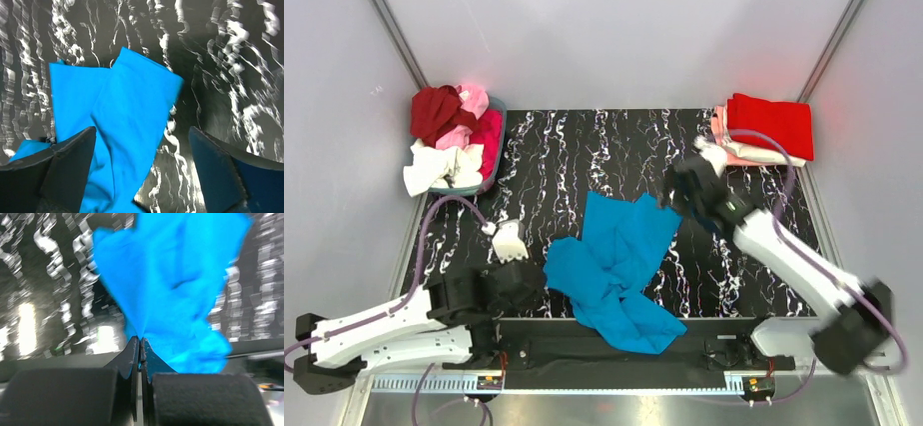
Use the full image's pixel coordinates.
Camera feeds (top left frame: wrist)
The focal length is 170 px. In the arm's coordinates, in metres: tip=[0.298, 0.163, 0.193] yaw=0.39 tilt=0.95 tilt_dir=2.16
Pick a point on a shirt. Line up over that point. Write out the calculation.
Shirt: at (120, 111)
Where the gripper would land: (169, 123)
Gap right in the picture ≈ -0.095 m
Gap up in the picture ≈ 0.024 m
Picture right, in the arm's axes = (cos(yaw), sin(yaw)) = (cos(0.39), sin(0.39)) = (0.925, 0.380)
Picture up, in the arm's axes = (-sin(yaw), cos(yaw)) = (-0.380, 0.925)
Move = gap right * picture right + gap up * picture up = -0.095 * (0.925, 0.380) + 0.024 * (-0.380, 0.925) = (-0.097, -0.014) m
Goal = tip + move = (0.298, 0.163) + (-0.097, -0.014) = (0.201, 0.149) m
Distance to move = sqrt((-0.097)^2 + (-0.014)^2) = 0.098 m
Lined up already (within 0.02 m)? 0.098 >= 0.02, so no
